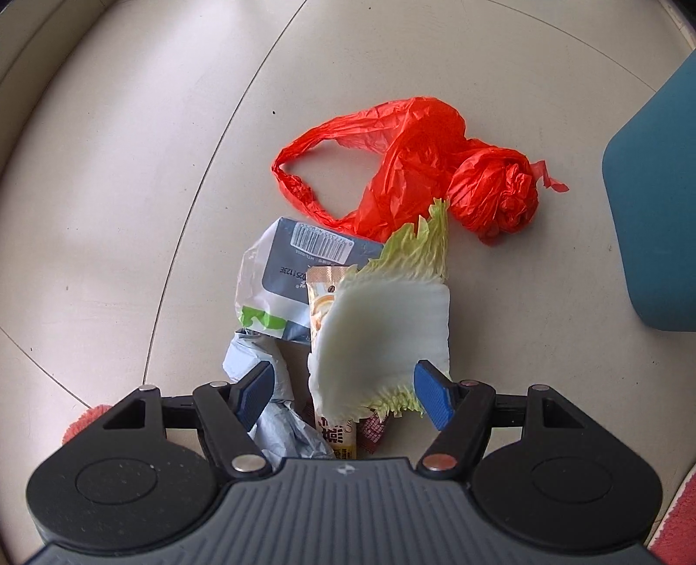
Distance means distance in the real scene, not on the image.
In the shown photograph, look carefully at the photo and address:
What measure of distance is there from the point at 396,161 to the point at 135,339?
0.253 meters

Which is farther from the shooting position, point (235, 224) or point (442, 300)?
point (235, 224)

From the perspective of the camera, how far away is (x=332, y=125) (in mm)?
222

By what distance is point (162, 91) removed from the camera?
0.265 m

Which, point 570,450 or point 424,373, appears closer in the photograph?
point 570,450

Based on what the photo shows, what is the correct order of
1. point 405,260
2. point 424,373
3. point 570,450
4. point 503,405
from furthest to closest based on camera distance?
1. point 405,260
2. point 424,373
3. point 503,405
4. point 570,450

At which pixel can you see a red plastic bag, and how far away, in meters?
(426, 161), 0.198 meters

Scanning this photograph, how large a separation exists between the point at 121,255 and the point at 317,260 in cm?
20.1

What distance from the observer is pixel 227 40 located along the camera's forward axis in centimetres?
26.9

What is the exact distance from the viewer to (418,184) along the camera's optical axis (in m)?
0.195

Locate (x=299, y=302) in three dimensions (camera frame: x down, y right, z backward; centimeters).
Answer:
(0.7, -2.9, -19.4)

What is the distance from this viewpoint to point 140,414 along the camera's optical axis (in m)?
0.078

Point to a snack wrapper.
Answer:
(338, 429)

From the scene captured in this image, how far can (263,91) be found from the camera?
258 millimetres

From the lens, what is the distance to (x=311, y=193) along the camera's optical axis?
240 mm

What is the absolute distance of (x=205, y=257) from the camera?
24.3 cm

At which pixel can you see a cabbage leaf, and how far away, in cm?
[382,330], 17.3 cm

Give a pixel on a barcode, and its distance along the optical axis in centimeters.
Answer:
(322, 243), 18.4 centimeters

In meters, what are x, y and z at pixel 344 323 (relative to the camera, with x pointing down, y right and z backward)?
(0.016, -0.002, -0.161)

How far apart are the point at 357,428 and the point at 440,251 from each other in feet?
0.422

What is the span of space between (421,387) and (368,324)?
0.169 ft
